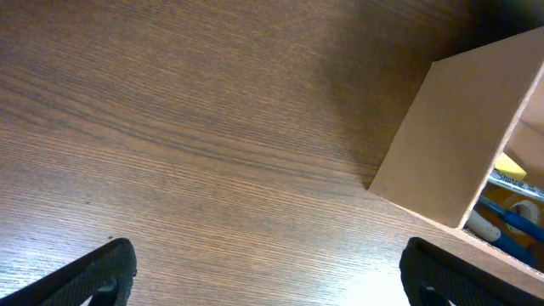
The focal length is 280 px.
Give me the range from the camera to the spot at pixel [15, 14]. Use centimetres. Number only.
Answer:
20.3
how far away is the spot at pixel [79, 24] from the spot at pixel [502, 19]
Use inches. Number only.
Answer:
14.6
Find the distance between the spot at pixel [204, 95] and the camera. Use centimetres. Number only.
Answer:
22.6
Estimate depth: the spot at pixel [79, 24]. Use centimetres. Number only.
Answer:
20.9
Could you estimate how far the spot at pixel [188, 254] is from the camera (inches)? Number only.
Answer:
9.2
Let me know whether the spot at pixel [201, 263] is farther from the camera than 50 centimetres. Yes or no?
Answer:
no
